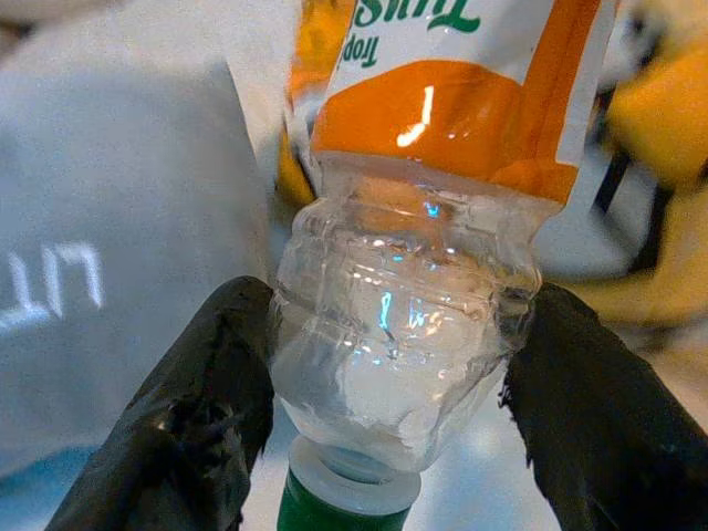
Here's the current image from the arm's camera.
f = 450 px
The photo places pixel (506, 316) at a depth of 7.7 centimeters.
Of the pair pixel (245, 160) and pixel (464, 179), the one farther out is pixel (245, 160).
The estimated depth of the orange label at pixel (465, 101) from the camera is 6.4 centimeters.
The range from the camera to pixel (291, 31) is 52.1 centimeters.
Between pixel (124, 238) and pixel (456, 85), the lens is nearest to pixel (456, 85).
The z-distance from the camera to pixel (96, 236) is 16.7 centimeters.
